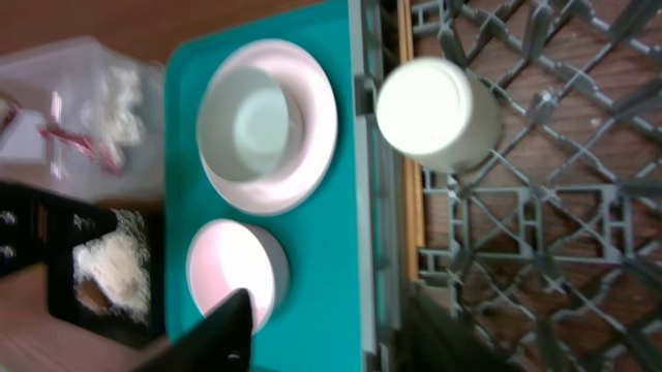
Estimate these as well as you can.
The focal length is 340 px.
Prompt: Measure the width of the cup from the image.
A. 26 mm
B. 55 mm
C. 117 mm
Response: B

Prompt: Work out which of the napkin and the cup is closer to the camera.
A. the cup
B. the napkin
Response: A

